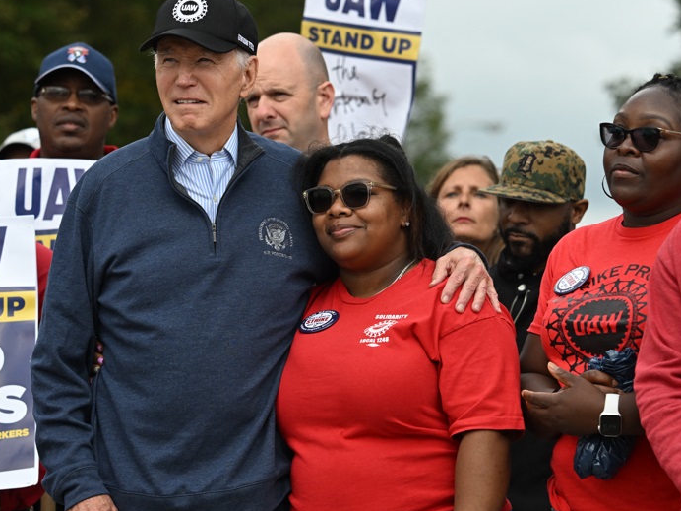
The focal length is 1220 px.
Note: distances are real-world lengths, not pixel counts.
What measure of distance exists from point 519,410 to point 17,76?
1669cm

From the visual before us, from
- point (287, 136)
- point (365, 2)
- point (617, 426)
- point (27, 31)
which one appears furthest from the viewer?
point (27, 31)

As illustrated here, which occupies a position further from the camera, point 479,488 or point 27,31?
point 27,31

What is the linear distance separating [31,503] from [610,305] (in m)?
2.71

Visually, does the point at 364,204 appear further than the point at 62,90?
No

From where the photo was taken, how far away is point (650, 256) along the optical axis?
404 centimetres

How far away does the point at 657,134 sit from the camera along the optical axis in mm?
4043

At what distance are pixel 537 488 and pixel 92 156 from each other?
305 cm

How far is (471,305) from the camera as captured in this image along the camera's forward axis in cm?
404

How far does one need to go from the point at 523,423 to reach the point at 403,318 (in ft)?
1.72

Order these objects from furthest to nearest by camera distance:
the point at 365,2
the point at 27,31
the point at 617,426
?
the point at 27,31
the point at 365,2
the point at 617,426

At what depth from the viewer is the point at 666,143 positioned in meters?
4.06

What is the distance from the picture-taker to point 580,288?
13.5 ft

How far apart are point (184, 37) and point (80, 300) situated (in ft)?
3.18

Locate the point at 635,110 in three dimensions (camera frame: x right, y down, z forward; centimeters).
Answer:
(100, -49, 412)

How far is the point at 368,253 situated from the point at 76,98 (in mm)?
2913

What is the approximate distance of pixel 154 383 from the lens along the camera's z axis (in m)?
4.04

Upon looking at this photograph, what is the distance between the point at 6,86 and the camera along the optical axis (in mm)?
19444

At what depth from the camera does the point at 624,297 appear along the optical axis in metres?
3.97

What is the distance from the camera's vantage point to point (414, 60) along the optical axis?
27.9 ft

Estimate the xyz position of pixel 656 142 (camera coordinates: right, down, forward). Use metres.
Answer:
(1.06, -0.38, 4.05)

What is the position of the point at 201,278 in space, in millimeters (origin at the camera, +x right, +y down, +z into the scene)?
(-467, 76, 4104)
